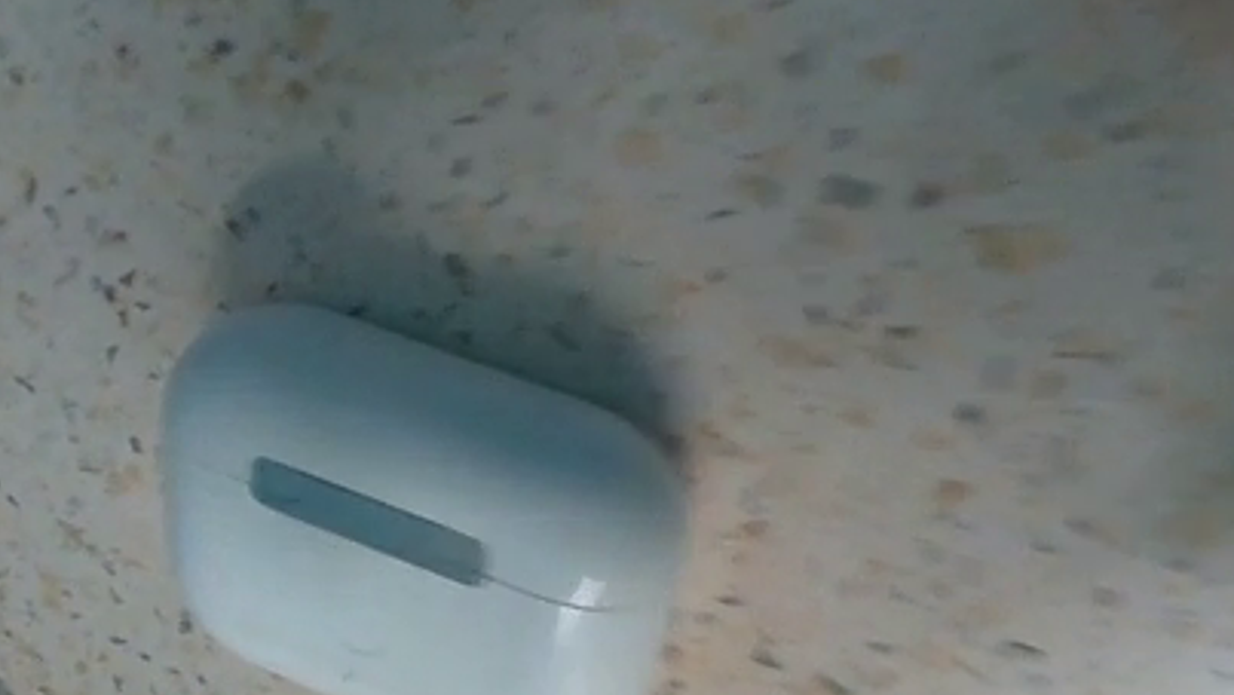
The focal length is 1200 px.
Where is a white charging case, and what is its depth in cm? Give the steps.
Position in the image: (424, 537)
Edges: (162, 447), (663, 628)
Apparent span = √((663 − 162)² + (628 − 447)²) = 533 px
True span ≈ 5.8 cm
Depth = focal length × true span / apparent span = 1200 × 5.8 / 533 = 13.1 cm
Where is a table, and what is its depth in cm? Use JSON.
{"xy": [1088, 503], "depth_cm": 12.1}
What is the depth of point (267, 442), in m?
0.123
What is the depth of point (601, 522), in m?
0.118
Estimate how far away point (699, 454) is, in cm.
13.2
